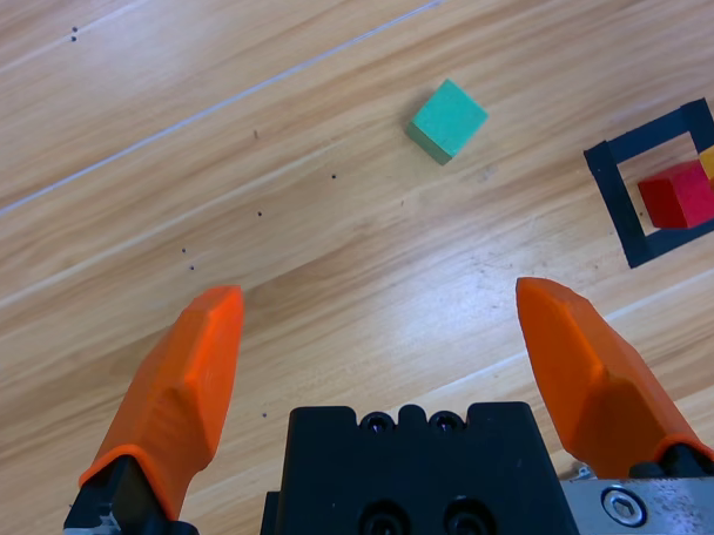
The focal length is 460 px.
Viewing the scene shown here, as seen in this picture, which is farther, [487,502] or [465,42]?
[465,42]

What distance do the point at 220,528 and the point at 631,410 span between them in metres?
0.402

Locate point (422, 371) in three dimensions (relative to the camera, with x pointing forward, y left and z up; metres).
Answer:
(0.382, -0.054, -0.086)

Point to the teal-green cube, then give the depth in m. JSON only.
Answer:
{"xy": [448, 120], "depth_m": 0.328}

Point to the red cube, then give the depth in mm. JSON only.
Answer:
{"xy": [679, 194], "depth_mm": 328}

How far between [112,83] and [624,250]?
433 millimetres

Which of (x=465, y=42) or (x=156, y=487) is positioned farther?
(x=465, y=42)

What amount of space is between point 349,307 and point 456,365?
10.0 cm

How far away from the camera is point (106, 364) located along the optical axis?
1.252 ft

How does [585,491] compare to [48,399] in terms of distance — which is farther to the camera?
[48,399]

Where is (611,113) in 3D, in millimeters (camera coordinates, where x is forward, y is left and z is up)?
(366, -201, 122)

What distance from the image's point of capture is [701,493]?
0.221 feet

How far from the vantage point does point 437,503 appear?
6.3cm

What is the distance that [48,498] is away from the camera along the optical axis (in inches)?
15.32

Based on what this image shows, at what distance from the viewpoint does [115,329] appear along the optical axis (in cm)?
38.0

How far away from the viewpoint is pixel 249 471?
38.8 centimetres

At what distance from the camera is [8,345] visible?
0.380 m

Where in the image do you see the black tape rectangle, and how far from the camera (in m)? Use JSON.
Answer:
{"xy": [607, 180], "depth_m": 0.370}

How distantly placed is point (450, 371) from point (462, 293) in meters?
0.065

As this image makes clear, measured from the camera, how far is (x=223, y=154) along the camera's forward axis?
370 mm
